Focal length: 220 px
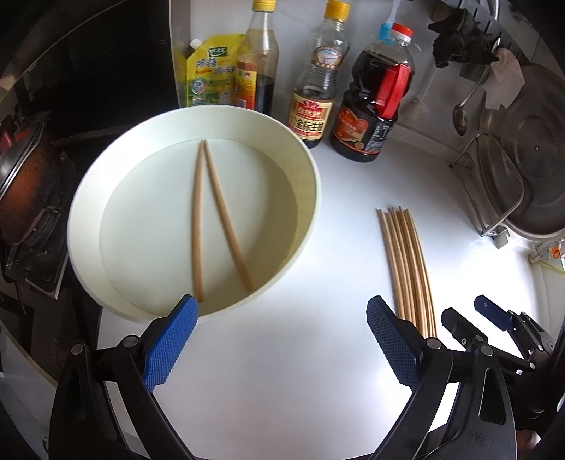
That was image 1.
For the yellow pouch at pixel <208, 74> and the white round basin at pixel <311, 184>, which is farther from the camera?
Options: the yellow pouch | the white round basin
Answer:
the yellow pouch
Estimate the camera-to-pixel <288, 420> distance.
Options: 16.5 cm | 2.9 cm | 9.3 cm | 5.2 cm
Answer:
16.5 cm
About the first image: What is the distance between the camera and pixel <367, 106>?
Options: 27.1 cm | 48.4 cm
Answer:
27.1 cm
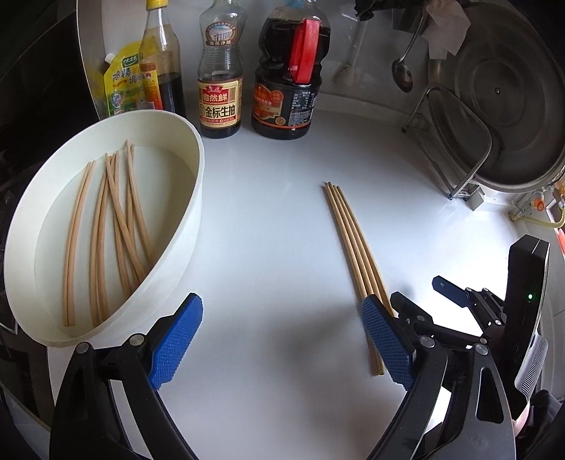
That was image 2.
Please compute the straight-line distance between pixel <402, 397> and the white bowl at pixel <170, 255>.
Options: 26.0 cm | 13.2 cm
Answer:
26.0 cm
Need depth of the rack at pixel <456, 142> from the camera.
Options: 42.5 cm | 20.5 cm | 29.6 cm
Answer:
29.6 cm
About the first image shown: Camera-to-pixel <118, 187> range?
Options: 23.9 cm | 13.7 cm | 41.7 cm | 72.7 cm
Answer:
23.9 cm
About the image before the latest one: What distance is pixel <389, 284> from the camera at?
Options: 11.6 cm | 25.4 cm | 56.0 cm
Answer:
25.4 cm
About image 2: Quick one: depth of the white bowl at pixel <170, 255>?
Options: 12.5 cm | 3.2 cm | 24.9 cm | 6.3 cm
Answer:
12.5 cm
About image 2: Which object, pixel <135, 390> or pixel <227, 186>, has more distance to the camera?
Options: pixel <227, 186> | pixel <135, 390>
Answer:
pixel <227, 186>
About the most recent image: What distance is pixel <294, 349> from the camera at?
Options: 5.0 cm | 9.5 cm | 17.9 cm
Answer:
17.9 cm
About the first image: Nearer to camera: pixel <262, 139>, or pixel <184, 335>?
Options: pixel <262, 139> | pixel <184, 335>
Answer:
pixel <184, 335>
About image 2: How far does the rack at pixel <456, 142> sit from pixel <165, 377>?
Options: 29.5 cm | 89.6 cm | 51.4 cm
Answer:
51.4 cm
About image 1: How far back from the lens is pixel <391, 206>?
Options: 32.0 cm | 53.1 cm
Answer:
32.0 cm
